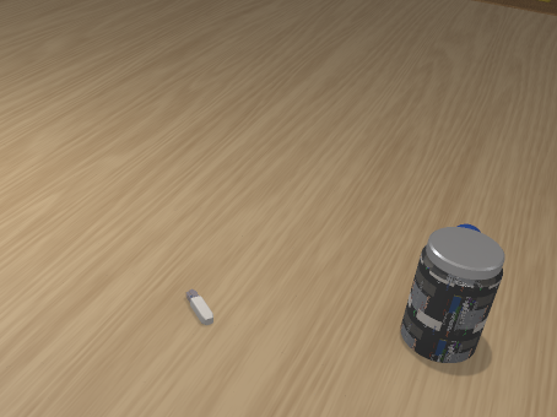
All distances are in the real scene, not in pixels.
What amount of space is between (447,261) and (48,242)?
480 mm

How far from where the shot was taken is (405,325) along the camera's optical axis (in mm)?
764

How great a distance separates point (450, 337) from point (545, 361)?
12.7 centimetres

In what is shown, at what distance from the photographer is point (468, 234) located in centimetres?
73.6

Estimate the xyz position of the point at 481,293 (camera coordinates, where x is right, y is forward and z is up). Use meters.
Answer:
(0.199, 0.699, -0.084)

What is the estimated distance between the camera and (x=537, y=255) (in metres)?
0.954

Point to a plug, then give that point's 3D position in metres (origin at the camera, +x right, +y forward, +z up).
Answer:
(200, 307), at (-0.087, 0.763, -0.110)

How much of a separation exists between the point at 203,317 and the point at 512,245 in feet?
1.502

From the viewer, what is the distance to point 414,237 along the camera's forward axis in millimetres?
958

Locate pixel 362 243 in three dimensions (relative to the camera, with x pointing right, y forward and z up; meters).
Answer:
(0.110, 0.931, -0.047)

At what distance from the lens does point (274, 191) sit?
101.8cm

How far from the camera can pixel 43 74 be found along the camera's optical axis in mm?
1295

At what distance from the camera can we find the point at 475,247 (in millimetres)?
717

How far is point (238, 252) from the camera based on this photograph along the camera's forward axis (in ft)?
2.891

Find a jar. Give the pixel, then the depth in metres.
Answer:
(452, 294), 0.701 metres
